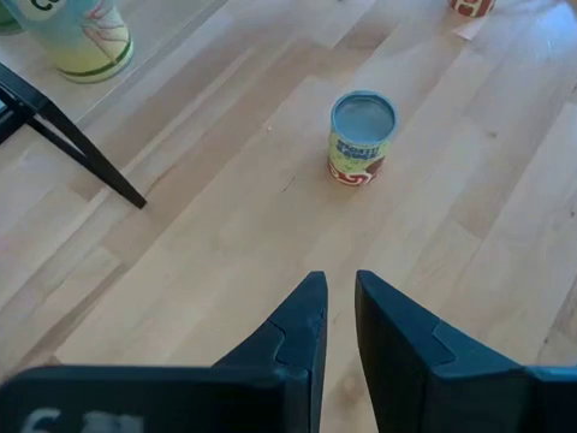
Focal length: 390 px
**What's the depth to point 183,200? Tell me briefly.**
Roughly 0.44 m from the viewpoint.

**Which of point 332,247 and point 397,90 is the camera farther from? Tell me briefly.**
Point 397,90, I'd say.

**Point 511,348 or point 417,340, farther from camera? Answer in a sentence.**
It's point 511,348.

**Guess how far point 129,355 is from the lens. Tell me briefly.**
About 0.38 m.

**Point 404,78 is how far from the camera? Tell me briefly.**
Approximately 0.49 m.

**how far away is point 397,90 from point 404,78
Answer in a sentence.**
That's roughly 0.02 m.

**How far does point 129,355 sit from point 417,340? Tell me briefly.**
Roughly 0.38 m.

